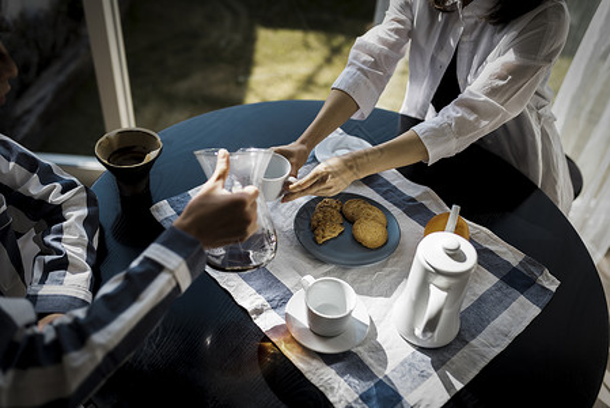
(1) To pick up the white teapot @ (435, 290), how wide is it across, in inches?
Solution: 3.5 inches
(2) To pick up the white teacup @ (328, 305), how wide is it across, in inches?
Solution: 3.1 inches
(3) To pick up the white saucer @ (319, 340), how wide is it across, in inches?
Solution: 5.2 inches
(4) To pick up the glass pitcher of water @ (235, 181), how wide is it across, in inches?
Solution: 4.9 inches
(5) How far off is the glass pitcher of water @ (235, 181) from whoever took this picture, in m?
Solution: 1.240 meters
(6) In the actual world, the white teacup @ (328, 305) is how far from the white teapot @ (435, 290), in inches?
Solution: 7.3 inches
